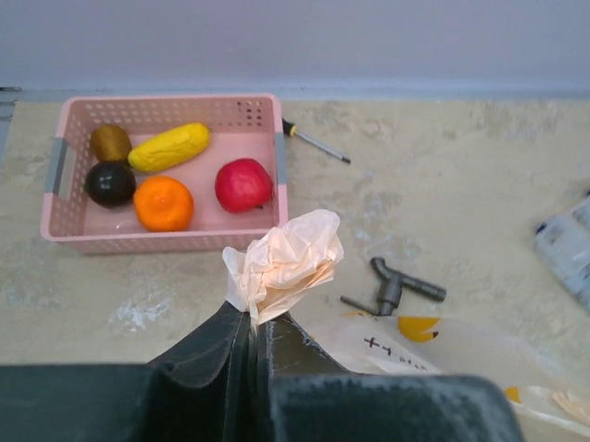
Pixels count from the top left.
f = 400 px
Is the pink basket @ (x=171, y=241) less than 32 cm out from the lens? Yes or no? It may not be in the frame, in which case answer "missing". No.
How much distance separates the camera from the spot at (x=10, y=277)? The depth is 51.2 cm.
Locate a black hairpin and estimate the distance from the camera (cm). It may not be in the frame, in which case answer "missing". missing
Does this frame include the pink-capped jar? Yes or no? No.
